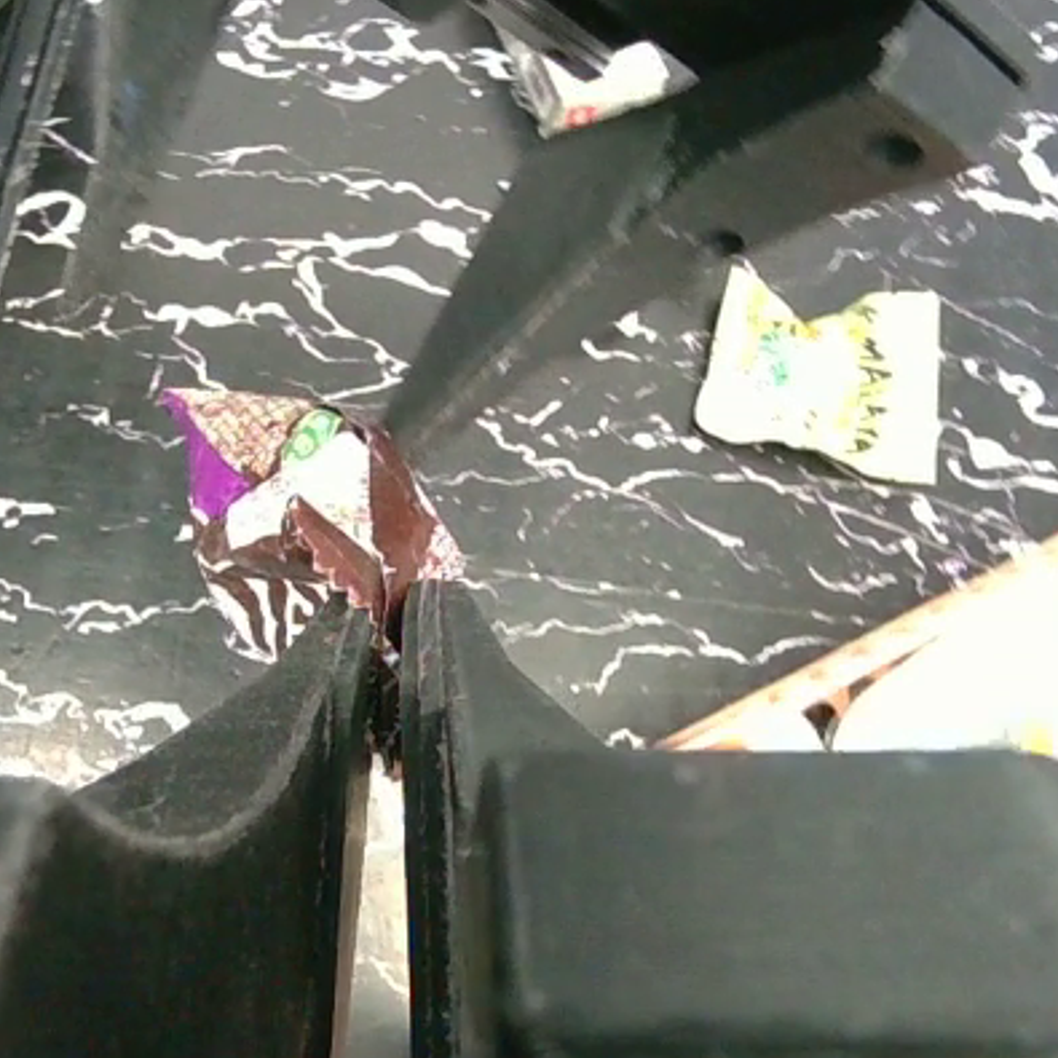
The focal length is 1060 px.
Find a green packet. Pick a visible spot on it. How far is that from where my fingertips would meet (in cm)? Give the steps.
Where the fingertips would meet: at (397, 600), depth: about 14.9 cm
Green packet: at (842, 384), depth: about 46.3 cm
Ahead = object depth - fingertip depth = 46.3 - 14.9 = 31.4 cm
Right of the fingertips: about 17.9 cm
Down from the fingertips: about -5.9 cm
Straight-line distance = sqrt(ahead^2 + right^2 + down^2) = sqrt(31.4^2 + 17.9^2 + (-5.9)^2) = 36.6 cm
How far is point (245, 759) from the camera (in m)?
0.082
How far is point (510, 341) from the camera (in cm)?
18.2
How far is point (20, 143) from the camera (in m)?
0.464
